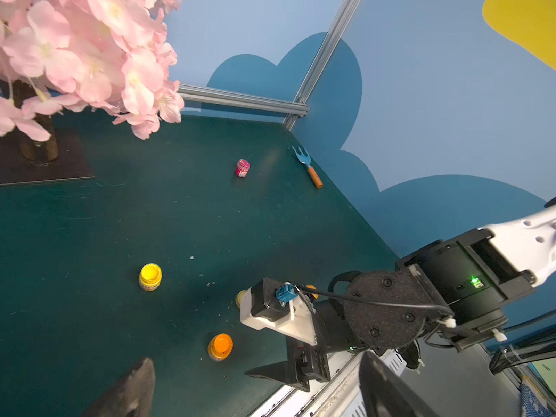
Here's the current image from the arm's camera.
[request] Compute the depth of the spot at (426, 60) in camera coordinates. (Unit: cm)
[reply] 69.8cm
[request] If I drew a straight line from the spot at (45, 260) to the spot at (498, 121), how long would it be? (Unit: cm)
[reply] 94.3cm
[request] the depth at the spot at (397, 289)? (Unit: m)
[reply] 0.198m
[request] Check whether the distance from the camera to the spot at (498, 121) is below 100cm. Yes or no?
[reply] yes
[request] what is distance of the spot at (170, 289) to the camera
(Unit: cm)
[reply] 36.4cm
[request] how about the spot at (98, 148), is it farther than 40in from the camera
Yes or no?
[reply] no
